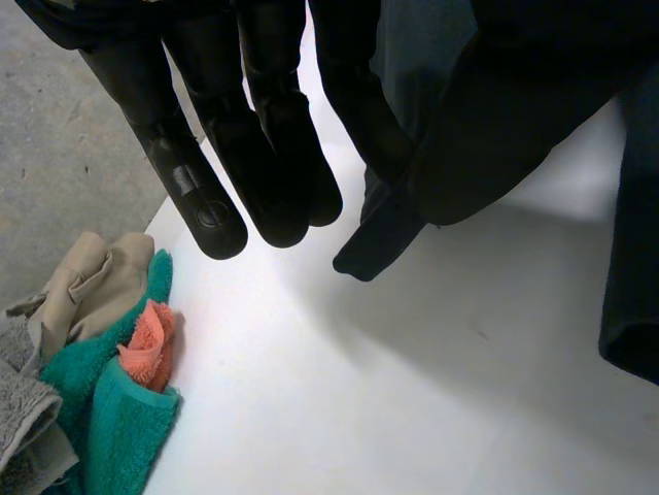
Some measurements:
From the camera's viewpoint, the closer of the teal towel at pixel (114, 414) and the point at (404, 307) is the point at (404, 307).
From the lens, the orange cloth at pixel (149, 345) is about two hundred sixty-one millimetres away.
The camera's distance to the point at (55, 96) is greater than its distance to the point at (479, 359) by three hundred thirty-seven millimetres.
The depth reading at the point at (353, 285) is one hundred ninety-five millimetres.
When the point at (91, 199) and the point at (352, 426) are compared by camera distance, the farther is the point at (91, 199).
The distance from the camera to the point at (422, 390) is one hundred forty-four millimetres.
